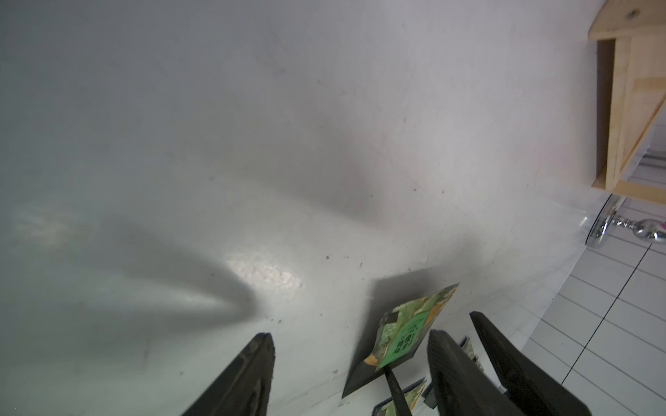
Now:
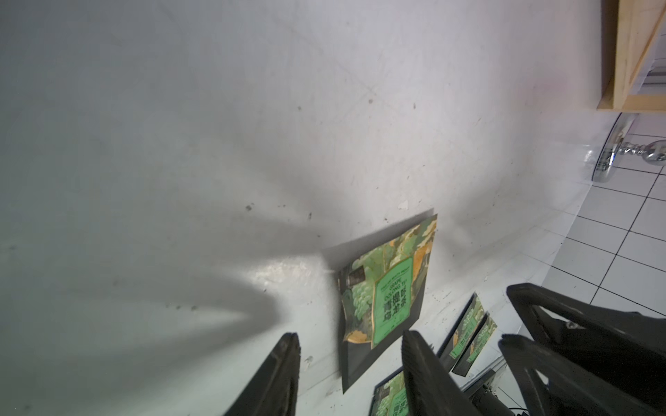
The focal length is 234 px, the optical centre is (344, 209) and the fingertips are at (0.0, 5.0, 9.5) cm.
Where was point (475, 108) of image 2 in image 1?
[486, 190]
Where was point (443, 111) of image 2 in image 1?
[462, 194]
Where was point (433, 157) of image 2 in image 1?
[450, 226]
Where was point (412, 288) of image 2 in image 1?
[419, 333]
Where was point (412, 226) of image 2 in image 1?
[430, 280]
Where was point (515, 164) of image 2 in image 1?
[514, 230]
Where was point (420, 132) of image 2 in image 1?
[443, 209]
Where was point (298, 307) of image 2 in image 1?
[337, 329]
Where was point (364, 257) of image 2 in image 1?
[402, 305]
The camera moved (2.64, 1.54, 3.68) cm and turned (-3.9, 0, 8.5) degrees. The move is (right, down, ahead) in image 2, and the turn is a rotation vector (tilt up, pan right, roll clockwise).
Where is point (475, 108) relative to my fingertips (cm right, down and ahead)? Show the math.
Same point in image 1: (486, 190)
Lens distortion: small, but non-square pixels can throw off triangulation
Depth by eye: about 13.7 cm
Right of the camera: about 7.6 cm
Down from the camera: about -5.5 cm
From the fingertips = (right, down, depth) - fingertips = (7.6, -5.5, 13.7) - (0.0, 5.0, 9.5) = (7.6, -10.5, 4.2) cm
Between the fingers? no
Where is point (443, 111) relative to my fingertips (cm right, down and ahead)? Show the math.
Same point in image 1: (462, 194)
Lens distortion: small, but non-square pixels can throw off triangulation
Depth by eye: about 12.0 cm
Right of the camera: about 5.1 cm
Down from the camera: about -4.7 cm
From the fingertips = (right, down, depth) - fingertips = (5.1, -4.7, 12.0) - (0.0, 5.0, 9.5) = (5.1, -9.7, 2.5) cm
Between the fingers? no
